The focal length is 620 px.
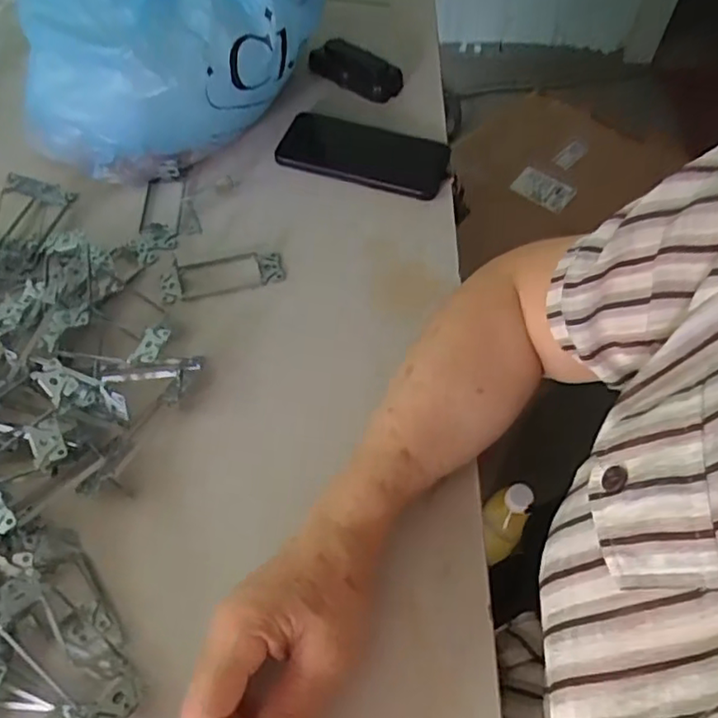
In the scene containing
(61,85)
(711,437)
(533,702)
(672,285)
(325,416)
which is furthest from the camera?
(61,85)

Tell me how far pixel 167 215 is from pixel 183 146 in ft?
0.247

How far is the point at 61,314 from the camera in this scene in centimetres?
47.1

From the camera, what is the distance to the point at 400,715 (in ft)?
1.216

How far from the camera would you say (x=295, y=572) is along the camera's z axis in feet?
1.128

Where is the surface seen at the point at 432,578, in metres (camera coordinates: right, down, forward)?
(0.048, 0.146, 0.408)

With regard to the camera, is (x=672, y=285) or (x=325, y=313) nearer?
(x=672, y=285)

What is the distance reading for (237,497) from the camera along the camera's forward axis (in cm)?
45.3

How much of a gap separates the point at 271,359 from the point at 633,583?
31.8 cm

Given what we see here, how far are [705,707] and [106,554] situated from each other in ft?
1.150

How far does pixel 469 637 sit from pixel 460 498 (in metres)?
0.087

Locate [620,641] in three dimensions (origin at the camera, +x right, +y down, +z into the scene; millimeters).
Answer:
(111, 121, 262)

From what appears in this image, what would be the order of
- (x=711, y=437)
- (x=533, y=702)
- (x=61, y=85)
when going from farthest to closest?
(x=61, y=85), (x=533, y=702), (x=711, y=437)

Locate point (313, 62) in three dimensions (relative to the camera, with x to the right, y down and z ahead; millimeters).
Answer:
(-53, -341, 708)

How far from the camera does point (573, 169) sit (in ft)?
3.883

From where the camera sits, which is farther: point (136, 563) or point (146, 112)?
point (146, 112)

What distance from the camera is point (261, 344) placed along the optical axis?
507 mm

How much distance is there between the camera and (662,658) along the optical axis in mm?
249

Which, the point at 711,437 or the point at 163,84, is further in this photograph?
the point at 163,84

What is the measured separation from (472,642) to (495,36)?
2.046 m

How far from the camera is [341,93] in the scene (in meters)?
0.679

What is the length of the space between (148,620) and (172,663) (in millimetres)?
32

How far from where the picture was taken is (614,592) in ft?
0.892
